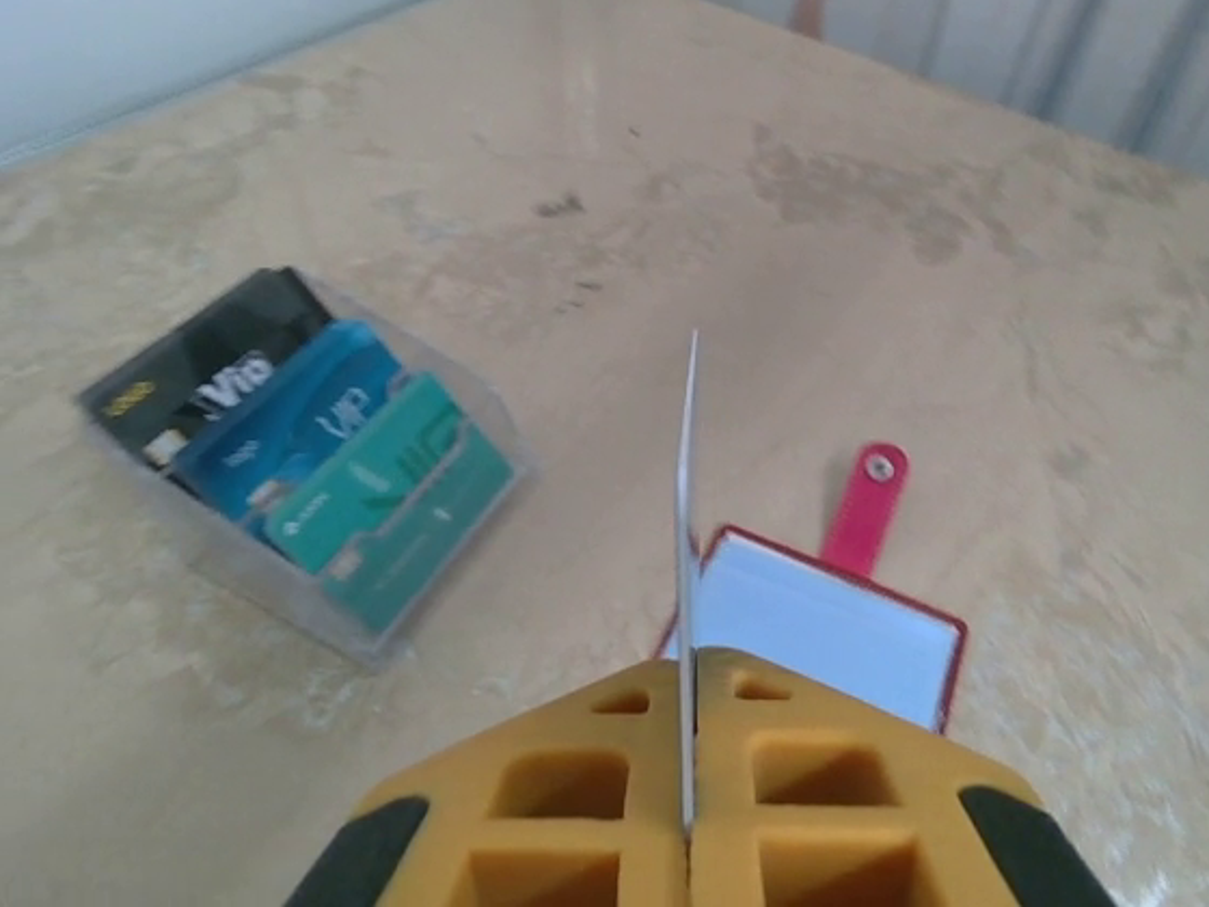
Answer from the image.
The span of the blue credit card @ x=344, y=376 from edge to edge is three centimetres.
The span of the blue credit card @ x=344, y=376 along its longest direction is nine centimetres.
